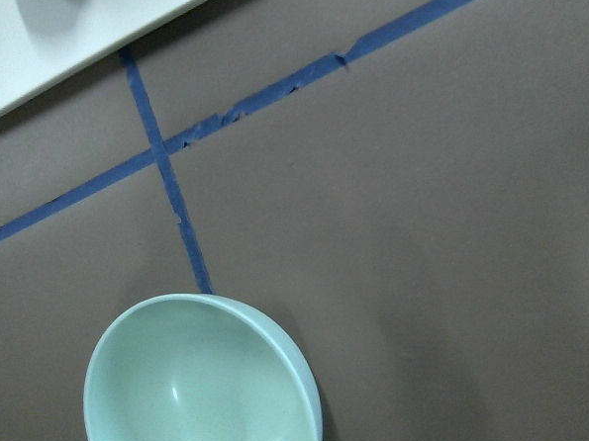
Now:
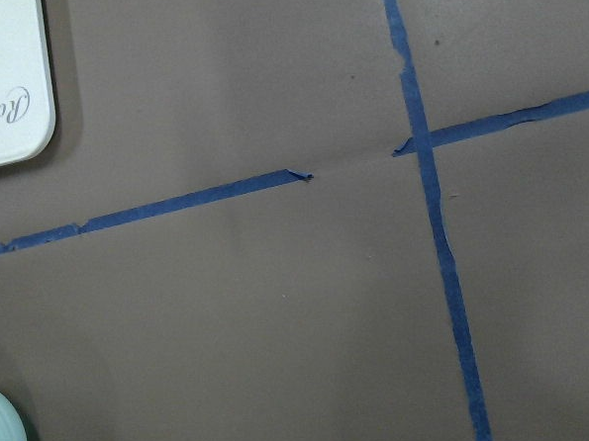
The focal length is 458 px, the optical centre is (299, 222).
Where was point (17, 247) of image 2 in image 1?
[244, 113]
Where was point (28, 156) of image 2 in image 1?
out of view
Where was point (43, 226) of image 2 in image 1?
[281, 72]
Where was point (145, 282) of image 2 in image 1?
[468, 104]
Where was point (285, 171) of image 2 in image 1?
out of view
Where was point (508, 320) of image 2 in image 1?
out of view
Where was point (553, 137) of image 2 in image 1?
out of view
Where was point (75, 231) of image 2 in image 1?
[336, 63]
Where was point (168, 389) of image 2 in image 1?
[536, 256]
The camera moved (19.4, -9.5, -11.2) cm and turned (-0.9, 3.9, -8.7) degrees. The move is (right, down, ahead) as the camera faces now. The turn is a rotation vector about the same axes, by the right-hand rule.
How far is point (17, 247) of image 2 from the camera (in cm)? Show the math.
Match in image 1: (244, 113)
Lens distortion: small
Corrected for the turn = (244, 113) rotated by (0.9, -3.9, 8.7) degrees = (230, 95)
Parallax in x = 230 - 17 = 213 px
Pixels from centre = 230 - 299 = -69 px
Depth = (focal length * move right - pixels from centre * move ahead) / parallax = (458 * 19.4 - (-69) * (-11.2)) / 213 = (8885.2 - 772.8) / 213 = 8112.4 / 213 = 38.1 cm
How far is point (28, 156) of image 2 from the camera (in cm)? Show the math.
Match in image 1: out of view, so can't triangulate
Depth by eye: about 36.4 cm
